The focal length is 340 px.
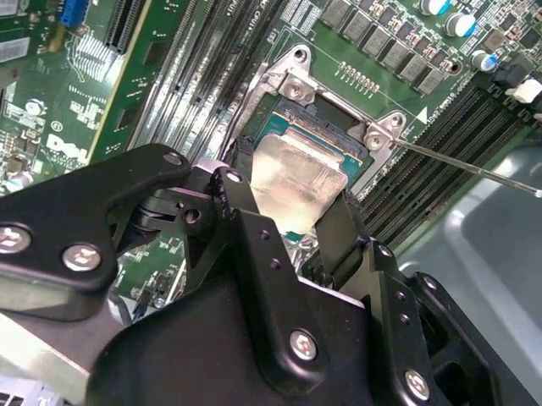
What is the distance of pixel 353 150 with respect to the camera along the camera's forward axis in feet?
0.527

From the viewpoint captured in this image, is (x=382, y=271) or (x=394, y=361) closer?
(x=394, y=361)

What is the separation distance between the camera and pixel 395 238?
0.653ft

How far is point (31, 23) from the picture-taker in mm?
111

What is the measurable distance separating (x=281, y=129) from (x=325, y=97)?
0.090ft

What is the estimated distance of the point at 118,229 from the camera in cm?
8.6

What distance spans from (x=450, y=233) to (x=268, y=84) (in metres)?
0.128

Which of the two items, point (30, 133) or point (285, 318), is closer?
point (285, 318)

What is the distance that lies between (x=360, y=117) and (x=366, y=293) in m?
0.086

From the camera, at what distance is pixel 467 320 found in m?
0.101

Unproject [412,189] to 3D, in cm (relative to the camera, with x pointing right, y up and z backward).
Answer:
(7.7, 0.7, -17.9)

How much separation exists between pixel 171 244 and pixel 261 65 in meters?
0.116

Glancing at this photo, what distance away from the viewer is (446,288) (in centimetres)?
17.1

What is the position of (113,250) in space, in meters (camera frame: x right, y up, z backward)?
(-0.031, -0.010, -0.066)

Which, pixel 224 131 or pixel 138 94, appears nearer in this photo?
pixel 138 94

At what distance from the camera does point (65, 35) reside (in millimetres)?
139

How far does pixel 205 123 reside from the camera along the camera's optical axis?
0.159 m
